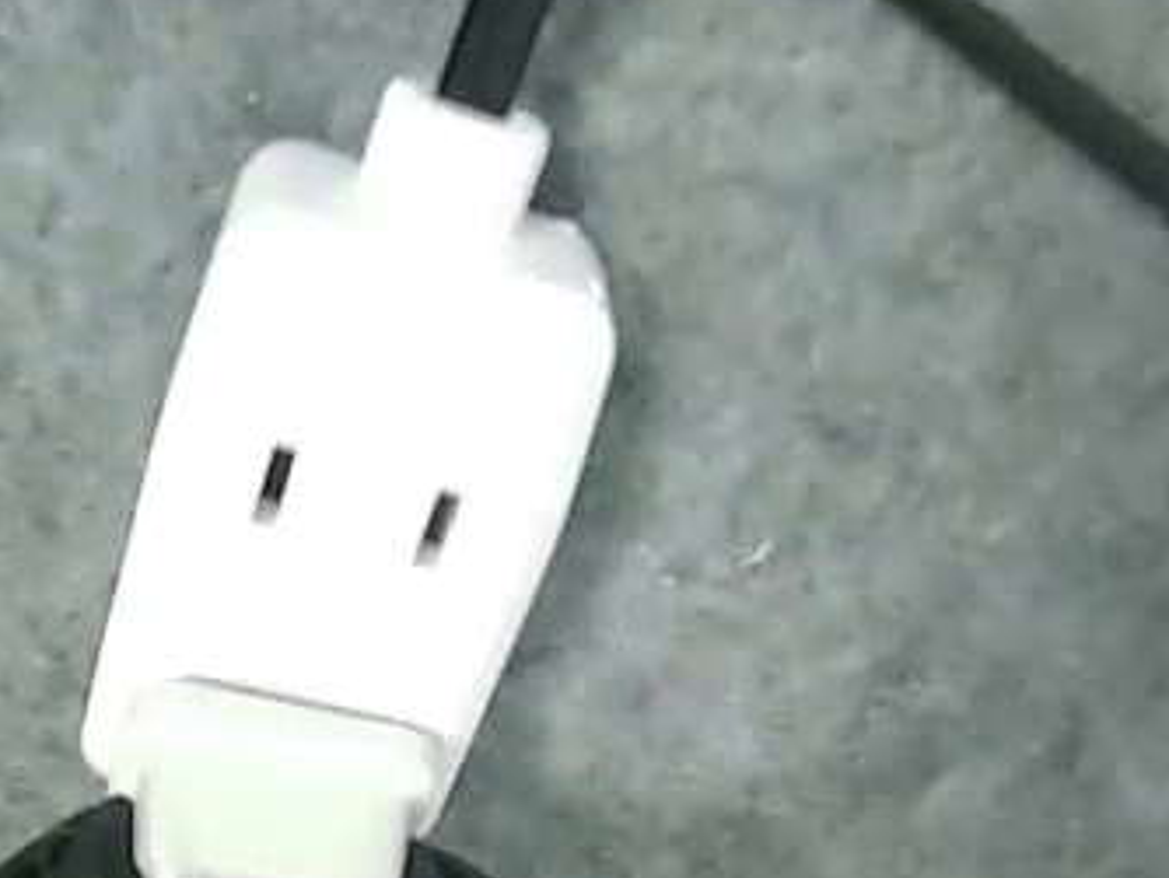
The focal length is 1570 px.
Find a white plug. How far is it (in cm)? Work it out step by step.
Location: (383, 404)
Opposite edges: (295, 701), (468, 114)
Apparent size = √((468 - 295)² + (701 - 114)²) = 612 px
Physical size ≈ 4.3 cm
Distance = focal length × physical size / apparent size = 1570 × 4.3 / 612 = 11.0 cm
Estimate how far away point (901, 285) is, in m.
0.12
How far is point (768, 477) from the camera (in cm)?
12.7
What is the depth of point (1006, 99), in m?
0.11
